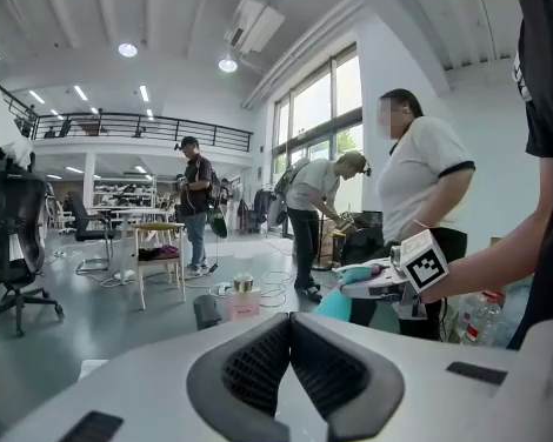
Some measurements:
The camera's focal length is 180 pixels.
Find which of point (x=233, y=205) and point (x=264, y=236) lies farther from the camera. Point (x=233, y=205)
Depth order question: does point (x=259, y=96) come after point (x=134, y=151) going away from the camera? Yep
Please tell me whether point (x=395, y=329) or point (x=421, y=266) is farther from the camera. Point (x=395, y=329)
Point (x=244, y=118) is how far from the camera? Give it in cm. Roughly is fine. About 635 cm
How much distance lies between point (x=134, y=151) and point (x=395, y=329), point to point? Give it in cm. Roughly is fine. About 713 cm
